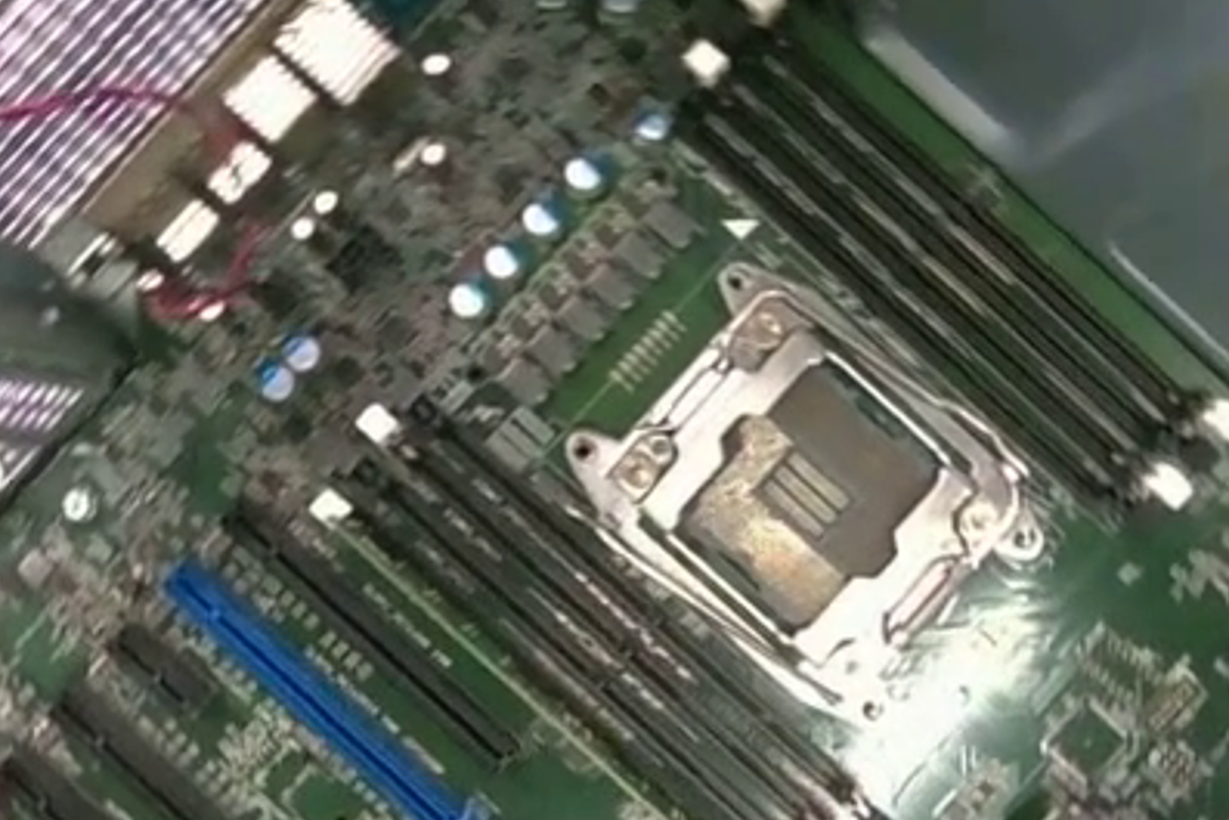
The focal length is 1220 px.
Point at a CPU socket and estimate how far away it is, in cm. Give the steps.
Pixel: (806, 493)
Endpoints: (683, 375), (937, 611)
Span in the image = sqrt((937 - 683)^2 + (611 - 375)^2) = 347 px
True span: about 8.4 cm
Depth = focal length * true span / span in the image = 1220 * 8.4 / 347 = 29.5 cm
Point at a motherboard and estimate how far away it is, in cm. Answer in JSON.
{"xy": [642, 459], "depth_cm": 29.3}
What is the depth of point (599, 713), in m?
0.297
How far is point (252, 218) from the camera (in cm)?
29.9
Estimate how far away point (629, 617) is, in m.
0.297
